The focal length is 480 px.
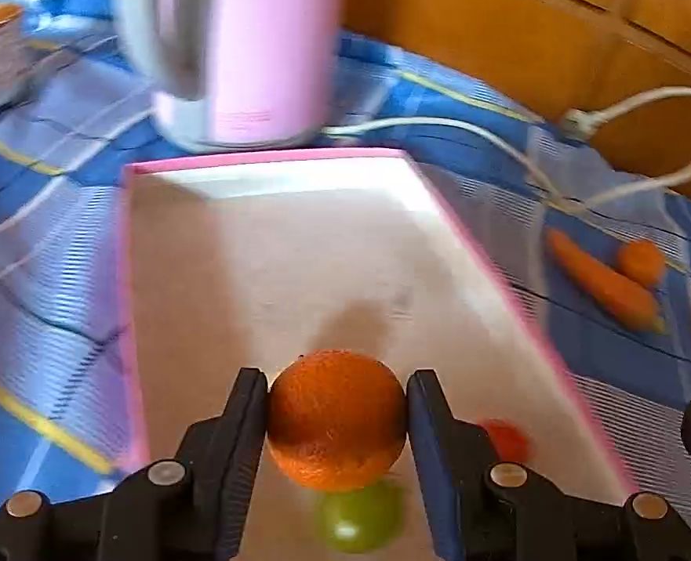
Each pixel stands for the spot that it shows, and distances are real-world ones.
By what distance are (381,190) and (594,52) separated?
302mm

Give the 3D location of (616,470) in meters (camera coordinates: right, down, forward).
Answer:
(0.121, 0.087, 0.180)

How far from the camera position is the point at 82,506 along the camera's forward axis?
0.231 feet

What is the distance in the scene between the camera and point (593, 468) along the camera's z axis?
0.19 m

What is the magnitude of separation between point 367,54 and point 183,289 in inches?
13.12

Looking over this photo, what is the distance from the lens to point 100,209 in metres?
0.28

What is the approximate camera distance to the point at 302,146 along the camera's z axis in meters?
0.35

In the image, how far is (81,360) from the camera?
19.2 centimetres

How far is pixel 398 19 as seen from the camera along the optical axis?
444 mm

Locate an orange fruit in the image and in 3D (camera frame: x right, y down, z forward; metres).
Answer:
(336, 431), at (-0.002, 0.034, 0.104)

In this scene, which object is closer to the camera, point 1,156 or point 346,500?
point 346,500

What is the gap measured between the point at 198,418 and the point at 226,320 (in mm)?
56

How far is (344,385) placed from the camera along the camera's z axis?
109 mm

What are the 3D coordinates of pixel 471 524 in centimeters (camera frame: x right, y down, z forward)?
(2.0, 4.0, 6.9)

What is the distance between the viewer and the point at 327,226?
0.971 ft

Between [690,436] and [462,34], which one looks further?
[462,34]

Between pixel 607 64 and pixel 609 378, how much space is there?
343mm

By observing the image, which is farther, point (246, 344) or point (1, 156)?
point (1, 156)
